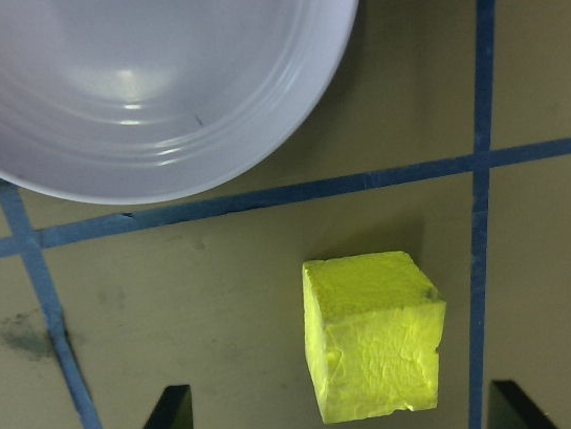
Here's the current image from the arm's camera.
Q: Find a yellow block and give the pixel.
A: 372,349
